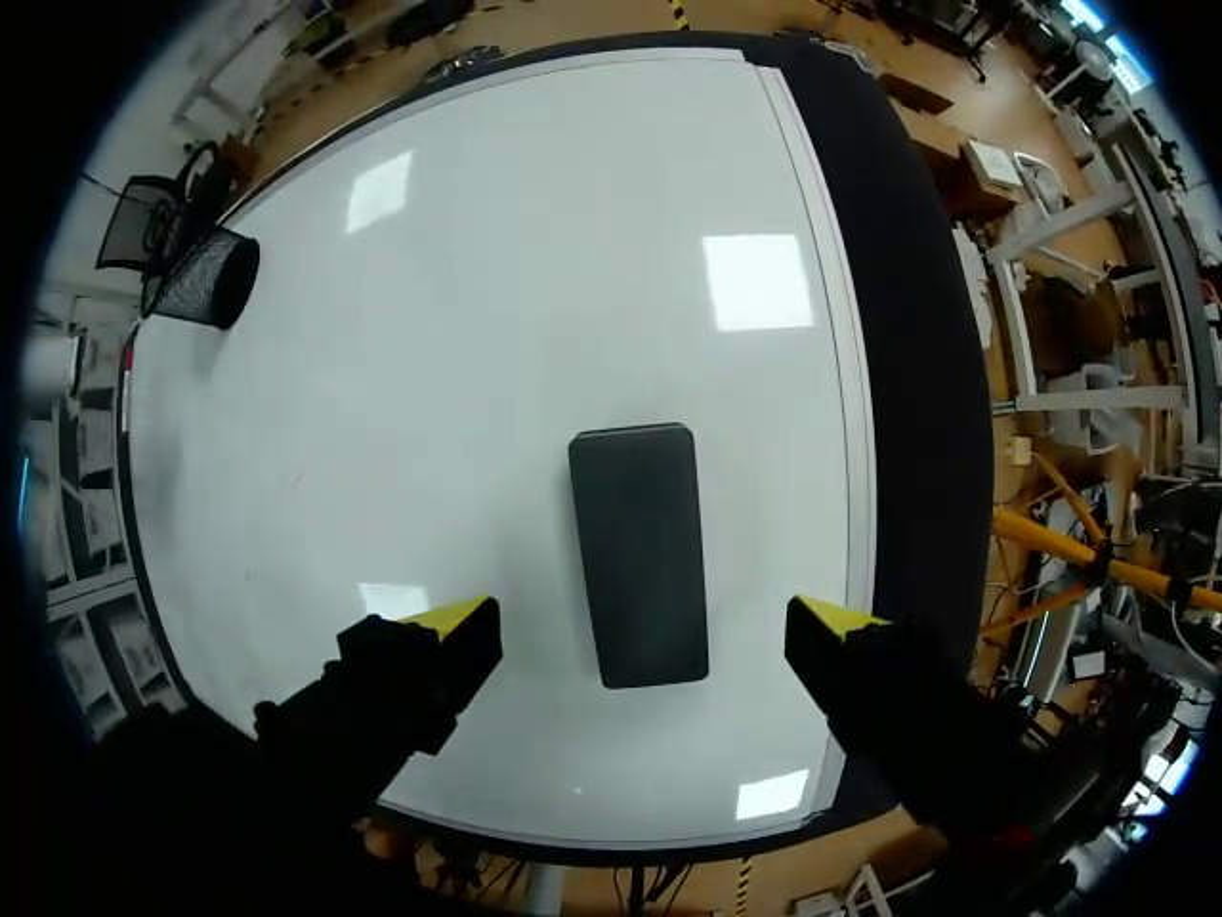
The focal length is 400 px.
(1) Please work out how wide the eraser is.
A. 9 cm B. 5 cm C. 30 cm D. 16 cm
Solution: B.
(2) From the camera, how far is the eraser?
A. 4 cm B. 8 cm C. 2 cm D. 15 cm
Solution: D.
